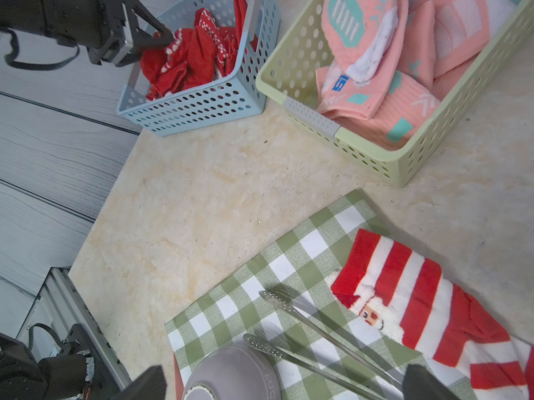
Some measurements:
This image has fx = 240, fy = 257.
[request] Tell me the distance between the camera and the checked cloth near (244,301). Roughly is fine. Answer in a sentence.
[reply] The picture puts the checked cloth near (244,301) at a depth of 12 inches.
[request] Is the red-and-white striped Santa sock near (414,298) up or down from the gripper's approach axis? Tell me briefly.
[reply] It's down.
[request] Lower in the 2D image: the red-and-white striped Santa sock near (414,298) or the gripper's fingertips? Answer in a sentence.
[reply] In the 2D image, the gripper's fingertips appear lower than the red-and-white striped Santa sock near (414,298).
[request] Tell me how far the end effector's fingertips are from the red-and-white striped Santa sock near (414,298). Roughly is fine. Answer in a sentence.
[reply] The Euclidean distance from the gripper fingertips to the red-and-white striped Santa sock near (414,298) is 7 inches.
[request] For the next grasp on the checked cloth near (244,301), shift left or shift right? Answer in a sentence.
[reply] With respect to the fingers, the checked cloth near (244,301) is located on the left.
